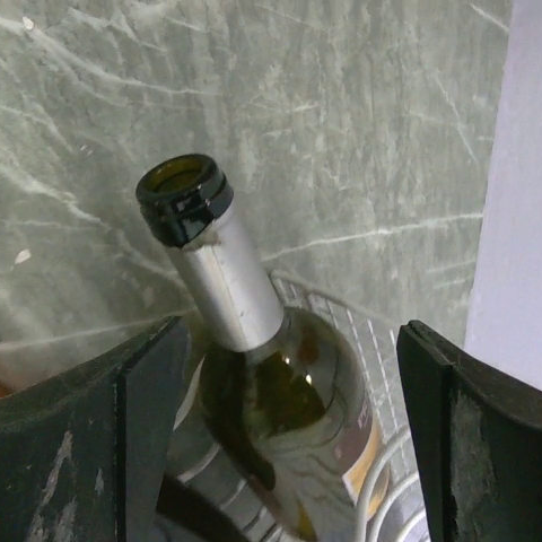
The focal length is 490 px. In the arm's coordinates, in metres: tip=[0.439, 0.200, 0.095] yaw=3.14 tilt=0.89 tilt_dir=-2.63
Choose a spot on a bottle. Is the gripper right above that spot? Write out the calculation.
Bottle: pixel (283, 398)
Spot straight below the gripper: (228, 294)
Error right in the image ≈ 0.016 m
Error up in the image ≈ -0.052 m
Image right, in the arm's axes = (cos(yaw), sin(yaw)) = (cos(3.14), sin(3.14)) = (-1.000, 0.002)
Image up, in the arm's axes = (-sin(yaw), cos(yaw)) = (-0.002, -1.000)
Move = error right × image right + error up × image up = 0.016 × (-1.000, 0.002) + (-0.052) × (-0.002, -1.000) = (-0.016, 0.052) m
New position = tip + move = (0.439, 0.200) + (-0.016, 0.052) = (0.423, 0.252) m
Distance to move = √((-0.016)² + 0.052²) = 0.054 m
Lined up (within 0.02 m)? 0.054 ≥ 0.02, so no
